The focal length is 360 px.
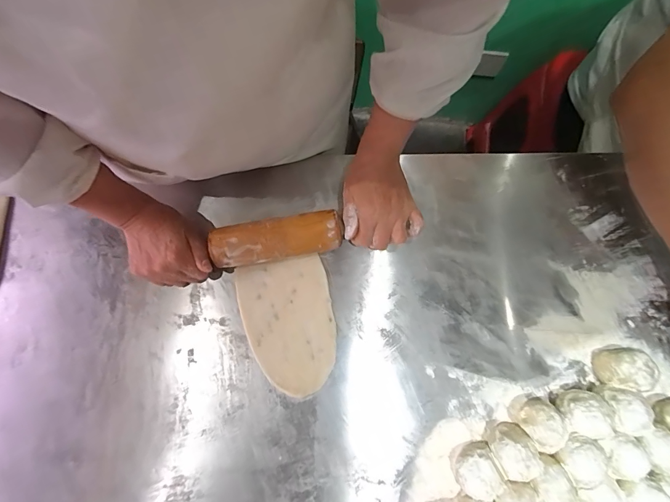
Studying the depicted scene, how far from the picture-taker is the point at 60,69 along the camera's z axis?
0.601ft

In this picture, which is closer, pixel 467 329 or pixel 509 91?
pixel 467 329

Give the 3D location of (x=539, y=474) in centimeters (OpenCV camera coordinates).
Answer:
(22.6, 24.7, 39.6)

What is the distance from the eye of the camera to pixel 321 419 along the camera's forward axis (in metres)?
0.458

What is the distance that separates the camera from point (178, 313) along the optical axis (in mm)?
490

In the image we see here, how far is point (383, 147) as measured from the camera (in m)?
0.445

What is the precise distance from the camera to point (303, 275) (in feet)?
1.630

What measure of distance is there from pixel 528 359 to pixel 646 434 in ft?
0.450

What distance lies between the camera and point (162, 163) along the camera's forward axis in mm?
364

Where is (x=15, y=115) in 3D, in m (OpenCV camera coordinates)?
(-0.273, -0.116, 0.307)

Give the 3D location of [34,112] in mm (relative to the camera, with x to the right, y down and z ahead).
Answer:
(-267, -124, 319)

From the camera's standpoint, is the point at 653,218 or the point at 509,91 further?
the point at 509,91

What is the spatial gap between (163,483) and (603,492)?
0.513 meters

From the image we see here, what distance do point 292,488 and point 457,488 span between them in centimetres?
19.9

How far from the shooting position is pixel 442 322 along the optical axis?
48.2 cm

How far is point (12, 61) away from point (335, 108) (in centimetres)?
34.4

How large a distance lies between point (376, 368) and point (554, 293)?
0.267 metres

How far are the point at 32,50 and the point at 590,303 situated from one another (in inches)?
23.83

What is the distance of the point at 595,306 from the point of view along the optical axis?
19.09 inches

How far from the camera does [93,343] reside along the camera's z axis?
48.1 centimetres
